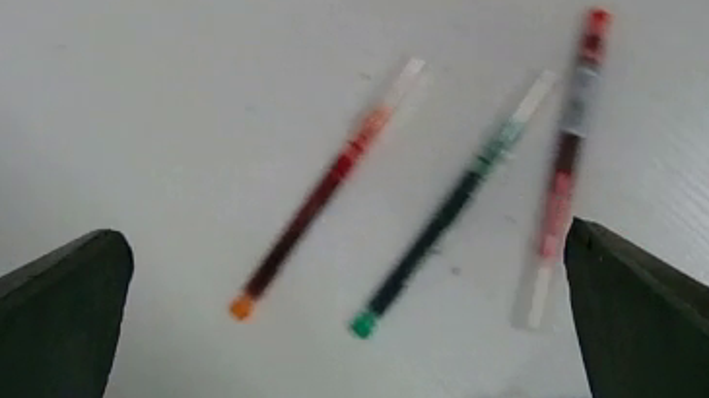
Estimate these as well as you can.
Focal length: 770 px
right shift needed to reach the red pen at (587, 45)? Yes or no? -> yes
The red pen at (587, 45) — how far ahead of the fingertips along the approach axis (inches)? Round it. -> 7 in
